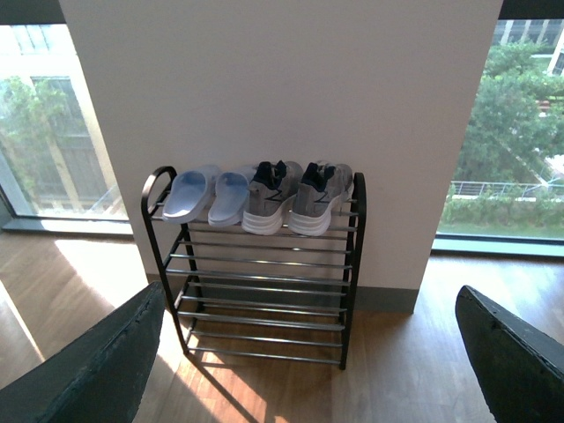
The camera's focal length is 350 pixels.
Pixel x=533, y=265 — depth? Roughly is fine. Tell me briefly.
=> Somewhere near 129 centimeters.
Pixel x=55, y=258 — depth? Roughly is fine. Tell me briefly.
=> Looks like 140 centimeters.
Give me the range from the camera to pixel x=256, y=381. Roughly is fine. Answer in a sentence.
=> The camera is 92 centimeters from pixel x=256, y=381.
How far do you reckon pixel x=224, y=374 is from pixel x=270, y=323? Roughly is fine. Answer in a sentence.
=> It's about 19 centimeters.
Out of pixel x=270, y=323 and pixel x=229, y=395, which is closer in? Tell me briefly.
=> Pixel x=229, y=395, I think.
Distance from pixel x=533, y=265 to pixel x=55, y=258? Roughly is fine. Tell me briefly.
=> Roughly 185 centimeters in a straight line.
From this vantage point, how far off is pixel x=470, y=88? Roughly is fine. Answer in a sentence.
=> Its depth is about 68 centimeters.
